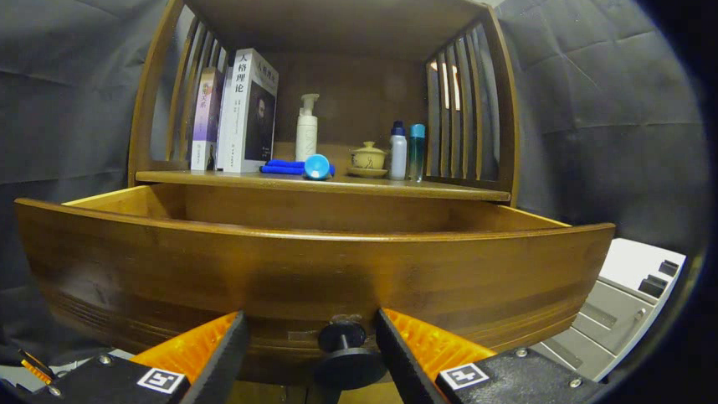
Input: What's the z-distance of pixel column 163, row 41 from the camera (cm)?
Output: 26.3
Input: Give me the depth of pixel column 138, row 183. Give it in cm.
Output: 28.0
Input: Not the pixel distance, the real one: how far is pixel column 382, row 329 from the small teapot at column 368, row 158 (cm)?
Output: 45.3
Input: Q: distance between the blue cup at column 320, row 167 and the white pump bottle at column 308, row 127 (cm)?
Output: 25.7
